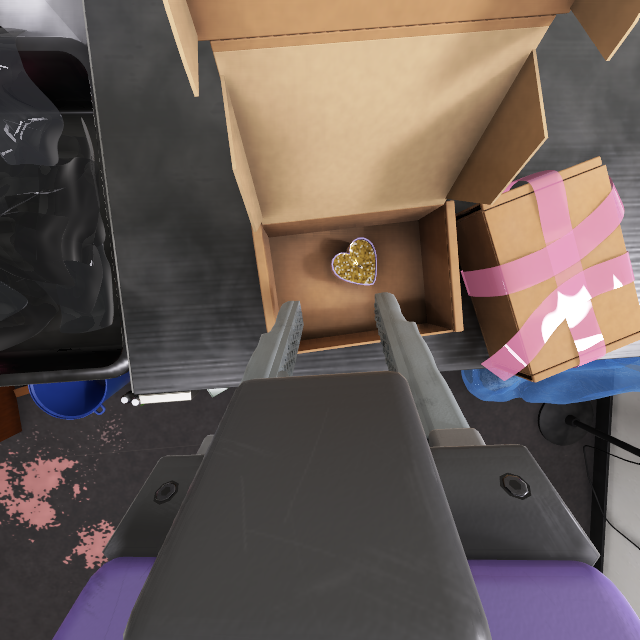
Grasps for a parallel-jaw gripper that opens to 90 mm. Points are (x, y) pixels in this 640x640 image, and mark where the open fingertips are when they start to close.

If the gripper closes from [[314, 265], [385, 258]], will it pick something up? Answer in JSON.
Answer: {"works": true}

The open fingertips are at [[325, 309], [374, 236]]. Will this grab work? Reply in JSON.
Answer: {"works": false, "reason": "blocked"}

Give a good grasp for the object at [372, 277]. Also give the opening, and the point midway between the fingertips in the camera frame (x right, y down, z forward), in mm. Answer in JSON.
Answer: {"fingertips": [[321, 264], [378, 260]], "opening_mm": 51, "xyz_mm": [27, -50, 245]}

